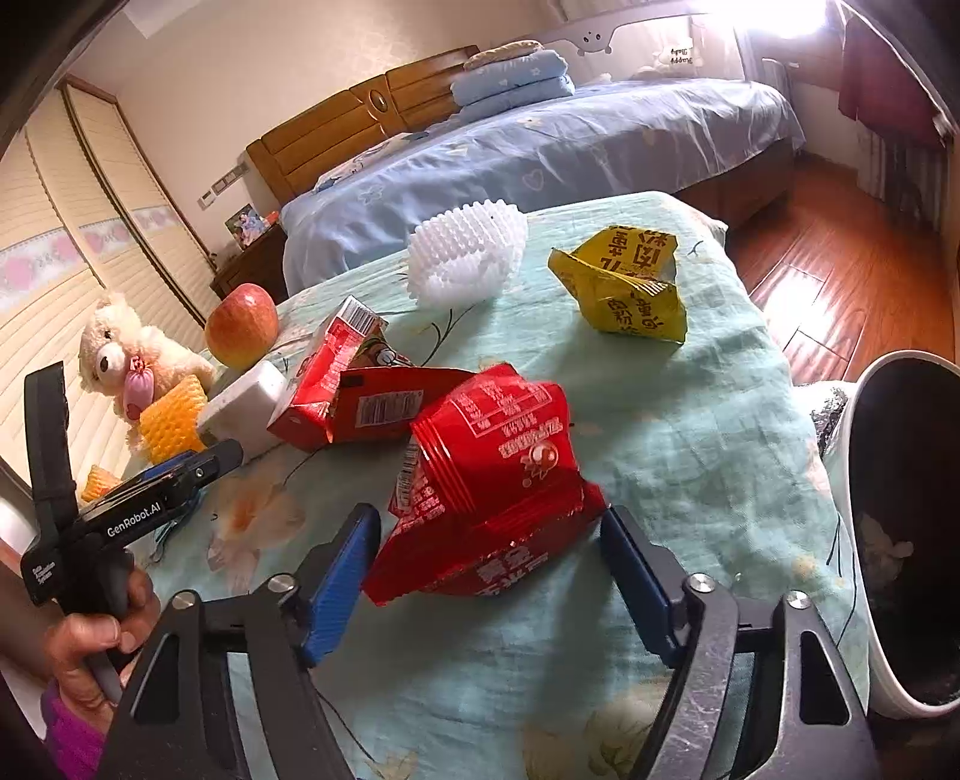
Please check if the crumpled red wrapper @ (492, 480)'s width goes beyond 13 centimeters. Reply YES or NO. NO.
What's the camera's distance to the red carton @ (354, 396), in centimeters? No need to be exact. 13 centimeters.
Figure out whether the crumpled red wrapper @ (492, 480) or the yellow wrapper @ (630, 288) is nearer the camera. The crumpled red wrapper.
